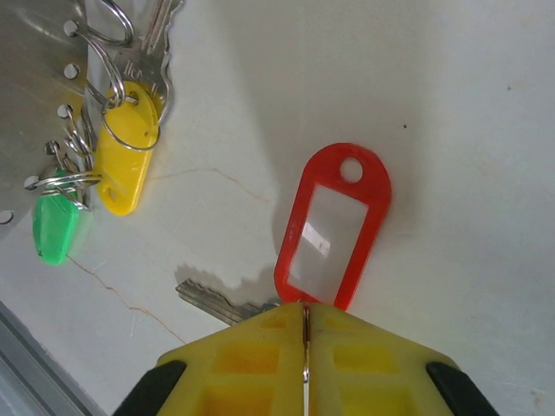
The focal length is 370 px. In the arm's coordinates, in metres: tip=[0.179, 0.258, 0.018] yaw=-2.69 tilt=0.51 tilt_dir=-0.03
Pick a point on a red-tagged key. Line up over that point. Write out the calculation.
Red-tagged key: pixel (334, 231)
Going straight down, the gripper lands at: (320, 306)
Error right in the image ≈ 0.004 m
Error up in the image ≈ 0.022 m
Image right, in the arm's axes = (cos(yaw), sin(yaw)) = (cos(-2.69), sin(-2.69)) = (-0.900, -0.436)
Image up, in the arm's axes = (-sin(yaw), cos(yaw)) = (0.436, -0.900)
Move = error right × image right + error up × image up = 0.004 × (-0.900, -0.436) + 0.022 × (0.436, -0.900) = (0.006, -0.022) m
Target = tip + move = (0.179, 0.258) + (0.006, -0.022) = (0.185, 0.236) m
Length of the move = √(0.006² + (-0.022)²) = 0.023 m
Lined up before moving (within 0.02 m)? 0.023 ≥ 0.02, so no
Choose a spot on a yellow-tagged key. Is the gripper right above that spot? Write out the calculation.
Yellow-tagged key: pixel (128, 155)
Going straight down, the gripper lands at: (320, 306)
Error right in the image ≈ -0.064 m
Error up in the image ≈ 0.037 m
Image right, in the arm's axes = (cos(yaw), sin(yaw)) = (cos(-2.69), sin(-2.69)) = (-0.900, -0.436)
Image up, in the arm's axes = (-sin(yaw), cos(yaw)) = (0.436, -0.900)
Move = error right × image right + error up × image up = -0.064 × (-0.900, -0.436) + 0.037 × (0.436, -0.900) = (0.074, -0.005) m
Target = tip + move = (0.179, 0.258) + (0.074, -0.005) = (0.253, 0.253) m
Length of the move = √(0.074² + (-0.005)²) = 0.074 m
Lined up (within 0.02 m)? 0.074 ≥ 0.02, so no
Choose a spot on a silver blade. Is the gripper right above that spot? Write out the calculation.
Silver blade: pixel (213, 300)
Going straight down, the gripper lands at: (320, 306)
Error right in the image ≈ -0.037 m
Error up in the image ≈ -0.009 m
Image right, in the arm's axes = (cos(yaw), sin(yaw)) = (cos(-2.69), sin(-2.69)) = (-0.900, -0.436)
Image up, in the arm's axes = (-sin(yaw), cos(yaw)) = (0.436, -0.900)
Move = error right × image right + error up × image up = -0.037 × (-0.900, -0.436) + (-0.009) × (0.436, -0.900) = (0.029, 0.024) m
Target = tip + move = (0.179, 0.258) + (0.029, 0.024) = (0.208, 0.282) m
Length of the move = √(0.029² + 0.024²) = 0.038 m
Lined up (within 0.02 m)? 0.038 ≥ 0.02, so no
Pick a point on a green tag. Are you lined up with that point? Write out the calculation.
Green tag: pixel (55, 226)
Going straight down, the gripper lands at: (320, 306)
Error right in the image ≈ -0.111 m
Error up in the image ≈ 0.006 m
Image right, in the arm's axes = (cos(yaw), sin(yaw)) = (cos(-2.69), sin(-2.69)) = (-0.900, -0.436)
Image up, in the arm's axes = (-sin(yaw), cos(yaw)) = (0.436, -0.900)
Move = error right × image right + error up × image up = -0.111 × (-0.900, -0.436) + 0.006 × (0.436, -0.900) = (0.103, 0.043) m
Target = tip + move = (0.179, 0.258) + (0.103, 0.043) = (0.282, 0.301) m
Length of the move = √(0.103² + 0.043²) = 0.112 m
Lined up (within 0.02 m)? 0.112 ≥ 0.02, so no
